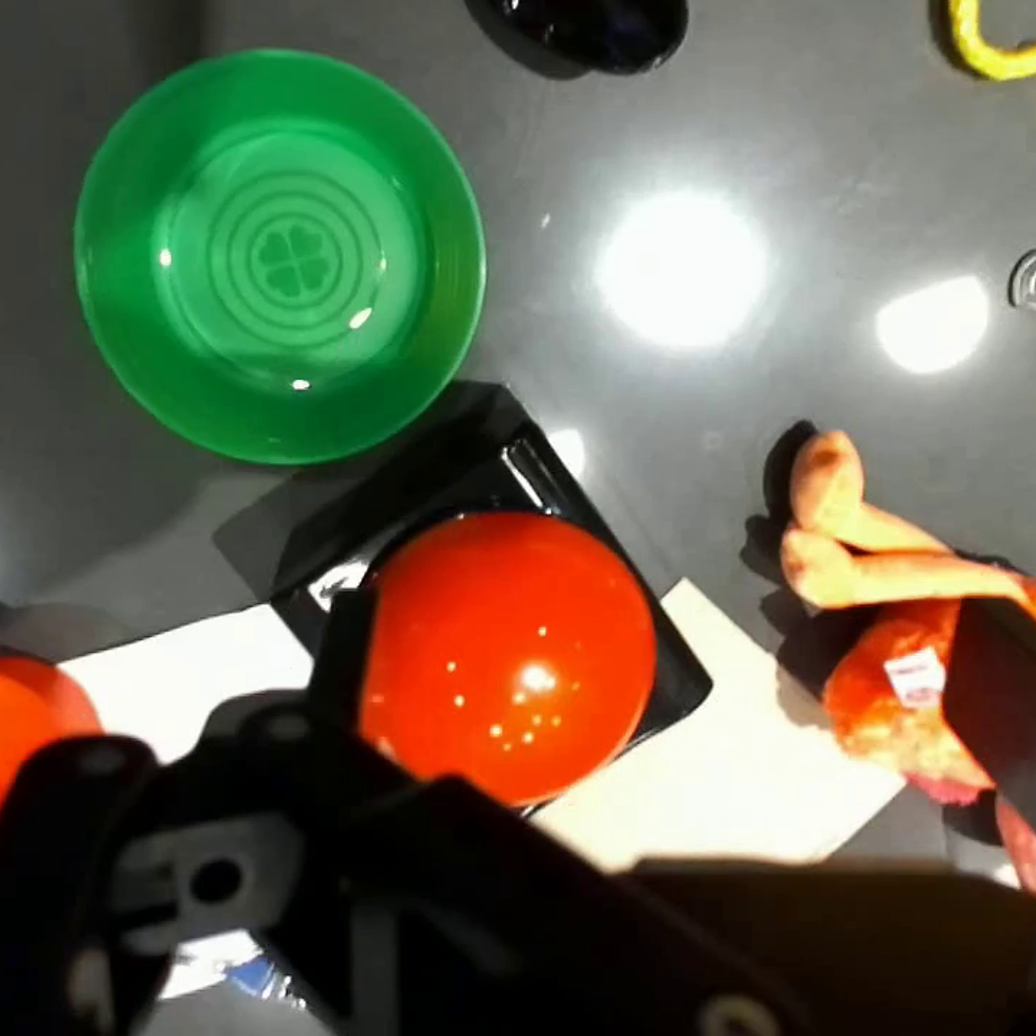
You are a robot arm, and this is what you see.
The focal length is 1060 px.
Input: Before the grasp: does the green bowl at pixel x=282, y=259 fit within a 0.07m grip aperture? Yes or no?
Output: no
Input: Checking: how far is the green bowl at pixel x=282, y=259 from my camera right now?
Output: 352mm or so.
